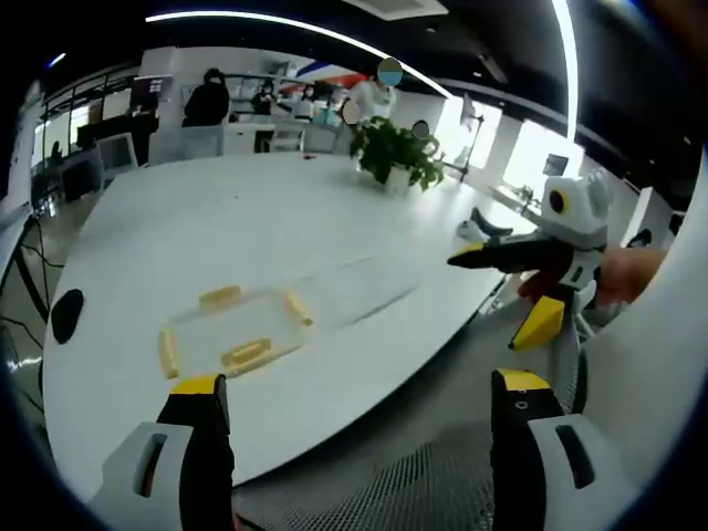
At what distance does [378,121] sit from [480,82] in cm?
500.4

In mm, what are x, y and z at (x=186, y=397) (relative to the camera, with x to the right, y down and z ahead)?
(-73, 55, 67)

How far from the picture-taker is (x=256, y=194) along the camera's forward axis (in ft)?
1.984

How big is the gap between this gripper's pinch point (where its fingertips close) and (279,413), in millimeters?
145

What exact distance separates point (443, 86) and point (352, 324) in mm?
6358

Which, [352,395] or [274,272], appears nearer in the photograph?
[352,395]

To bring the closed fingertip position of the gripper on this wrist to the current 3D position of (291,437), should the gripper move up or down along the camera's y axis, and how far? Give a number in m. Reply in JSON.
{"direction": "down", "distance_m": 0.115}

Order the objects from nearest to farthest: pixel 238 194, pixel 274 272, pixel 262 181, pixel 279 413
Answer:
pixel 279 413, pixel 274 272, pixel 238 194, pixel 262 181

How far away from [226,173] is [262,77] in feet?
14.658

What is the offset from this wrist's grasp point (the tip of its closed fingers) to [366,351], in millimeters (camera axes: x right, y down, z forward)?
(11, 58, 164)

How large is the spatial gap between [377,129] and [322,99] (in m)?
3.591

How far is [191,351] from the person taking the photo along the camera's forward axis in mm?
212

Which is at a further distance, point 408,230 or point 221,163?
point 221,163

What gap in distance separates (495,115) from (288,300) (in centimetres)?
606.3

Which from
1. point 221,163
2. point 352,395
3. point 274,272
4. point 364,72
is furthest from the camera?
point 364,72

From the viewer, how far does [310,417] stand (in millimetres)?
200

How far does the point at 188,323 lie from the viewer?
239mm

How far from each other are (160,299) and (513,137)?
6011 millimetres

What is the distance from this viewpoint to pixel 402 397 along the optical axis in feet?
0.831

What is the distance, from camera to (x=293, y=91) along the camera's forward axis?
3.613 m

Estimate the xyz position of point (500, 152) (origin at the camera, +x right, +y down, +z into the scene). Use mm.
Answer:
(3223, -2624, 4227)

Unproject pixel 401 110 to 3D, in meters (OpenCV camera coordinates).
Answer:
(1.141, -4.376, 5.463)

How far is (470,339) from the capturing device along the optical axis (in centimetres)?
32.0

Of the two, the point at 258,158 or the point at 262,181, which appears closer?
the point at 262,181

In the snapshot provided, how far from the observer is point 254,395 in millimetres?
202

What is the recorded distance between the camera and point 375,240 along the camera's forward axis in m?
0.533

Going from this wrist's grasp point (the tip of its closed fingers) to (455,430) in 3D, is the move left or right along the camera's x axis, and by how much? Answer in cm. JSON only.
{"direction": "right", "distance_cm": 9.7}
